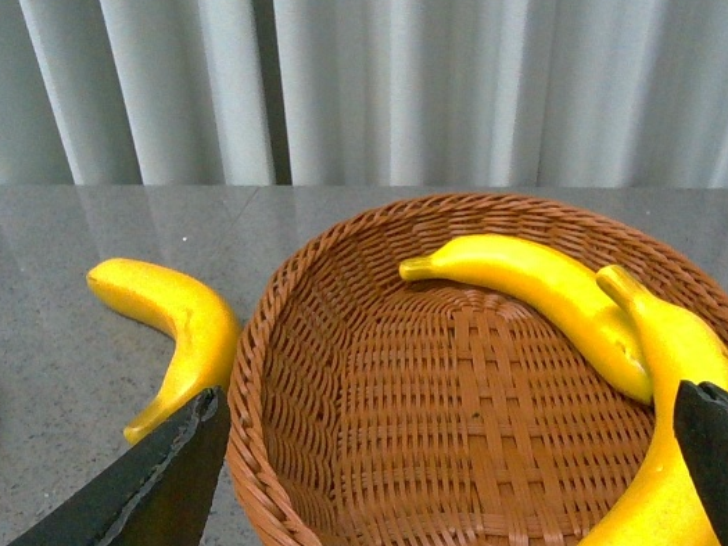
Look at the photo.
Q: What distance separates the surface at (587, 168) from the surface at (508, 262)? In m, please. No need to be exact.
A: 0.32 m.
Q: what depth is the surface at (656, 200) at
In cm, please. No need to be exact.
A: 58 cm.
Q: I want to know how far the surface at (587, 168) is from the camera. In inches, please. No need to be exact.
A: 25 in.
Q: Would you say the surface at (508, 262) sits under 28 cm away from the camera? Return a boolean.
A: False
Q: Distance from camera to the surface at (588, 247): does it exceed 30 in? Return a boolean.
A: False
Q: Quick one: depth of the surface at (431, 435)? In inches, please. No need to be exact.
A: 11 in.
